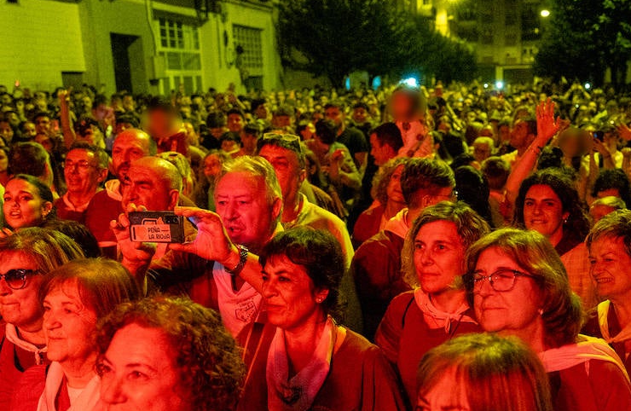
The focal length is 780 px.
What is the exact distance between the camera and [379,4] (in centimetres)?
3089

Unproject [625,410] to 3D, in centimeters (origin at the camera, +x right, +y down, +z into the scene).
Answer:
(99, 66, 237)

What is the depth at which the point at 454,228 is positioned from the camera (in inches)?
137

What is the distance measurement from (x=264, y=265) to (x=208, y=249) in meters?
0.43

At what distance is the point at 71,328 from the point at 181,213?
85cm

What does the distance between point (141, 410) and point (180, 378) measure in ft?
0.46

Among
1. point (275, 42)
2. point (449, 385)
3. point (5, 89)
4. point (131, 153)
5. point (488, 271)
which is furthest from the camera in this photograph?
point (275, 42)

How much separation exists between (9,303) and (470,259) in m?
1.78

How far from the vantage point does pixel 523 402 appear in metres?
1.84

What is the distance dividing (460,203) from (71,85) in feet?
51.1

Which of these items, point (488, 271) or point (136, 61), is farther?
point (136, 61)

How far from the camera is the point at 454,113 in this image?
15296 mm

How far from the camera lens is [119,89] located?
21.2 m

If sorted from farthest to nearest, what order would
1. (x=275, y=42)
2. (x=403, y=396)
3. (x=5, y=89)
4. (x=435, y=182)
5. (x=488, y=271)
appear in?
1. (x=275, y=42)
2. (x=5, y=89)
3. (x=435, y=182)
4. (x=403, y=396)
5. (x=488, y=271)

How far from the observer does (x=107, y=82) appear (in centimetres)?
1931

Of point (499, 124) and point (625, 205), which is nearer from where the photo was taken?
point (625, 205)

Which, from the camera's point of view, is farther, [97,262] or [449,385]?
[97,262]

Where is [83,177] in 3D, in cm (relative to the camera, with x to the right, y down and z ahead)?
(-172, -20, 605)

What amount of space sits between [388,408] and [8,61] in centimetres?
1439

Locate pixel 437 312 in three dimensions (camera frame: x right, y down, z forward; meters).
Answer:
(0.54, 0.48, 3.41)

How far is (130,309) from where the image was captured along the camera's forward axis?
2393 mm

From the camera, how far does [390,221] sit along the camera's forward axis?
16.0 feet

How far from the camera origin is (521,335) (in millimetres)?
2644
